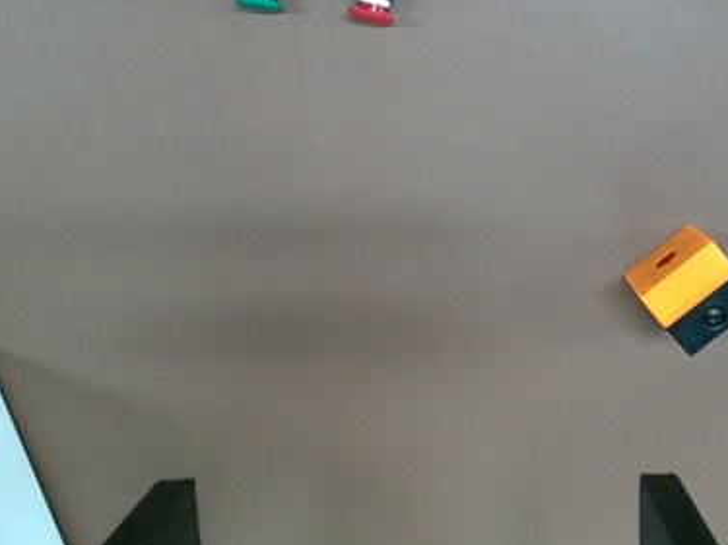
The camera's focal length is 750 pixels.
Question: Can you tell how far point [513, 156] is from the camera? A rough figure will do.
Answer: 63cm

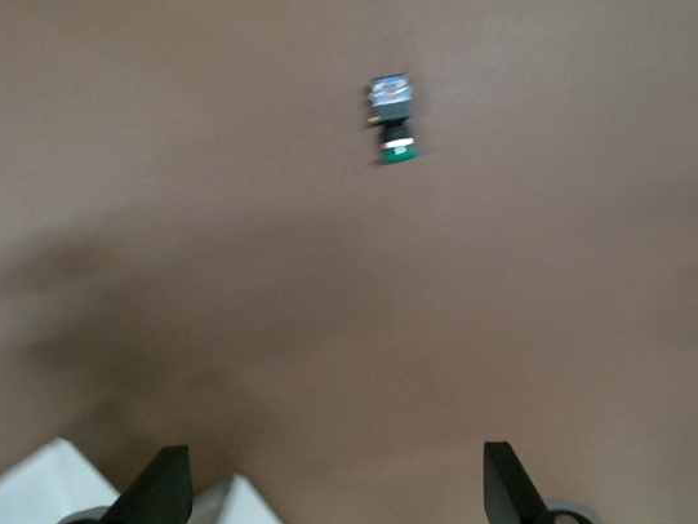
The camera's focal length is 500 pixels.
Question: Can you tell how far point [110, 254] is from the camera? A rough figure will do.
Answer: 55cm

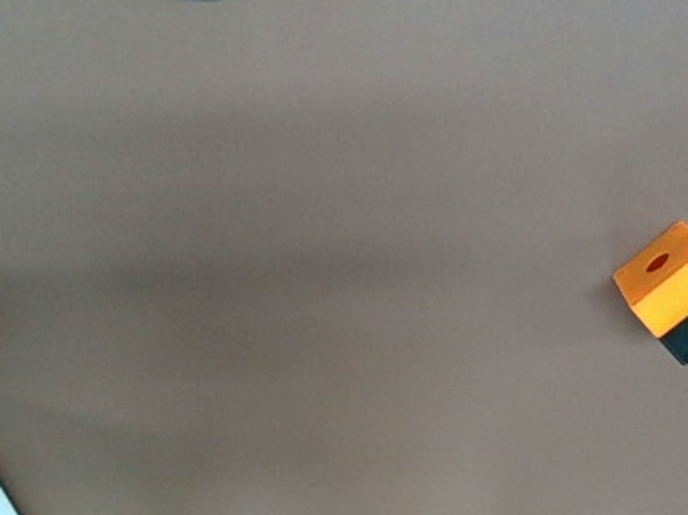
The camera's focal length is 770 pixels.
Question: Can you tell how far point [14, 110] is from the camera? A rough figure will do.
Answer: 64cm

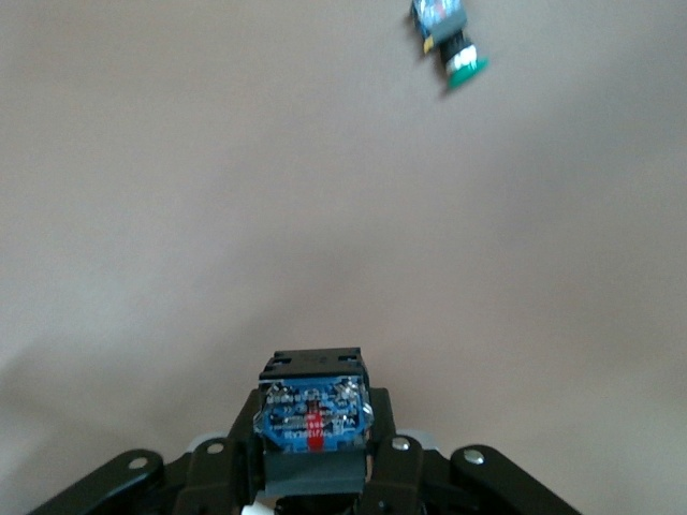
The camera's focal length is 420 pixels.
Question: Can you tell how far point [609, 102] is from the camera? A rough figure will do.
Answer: 38cm

